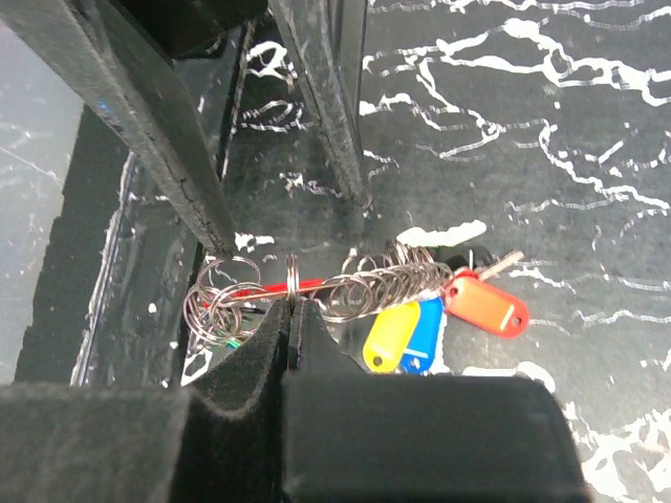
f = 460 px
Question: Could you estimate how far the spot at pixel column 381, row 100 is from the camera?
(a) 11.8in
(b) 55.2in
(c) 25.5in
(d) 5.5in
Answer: (a)

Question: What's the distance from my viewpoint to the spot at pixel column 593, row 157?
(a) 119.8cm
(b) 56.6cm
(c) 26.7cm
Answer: (c)

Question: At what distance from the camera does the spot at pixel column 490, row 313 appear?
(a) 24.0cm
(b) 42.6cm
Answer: (a)

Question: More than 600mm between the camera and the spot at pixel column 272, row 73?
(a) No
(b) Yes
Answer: (a)

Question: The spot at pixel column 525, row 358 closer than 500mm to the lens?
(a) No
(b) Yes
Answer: (b)

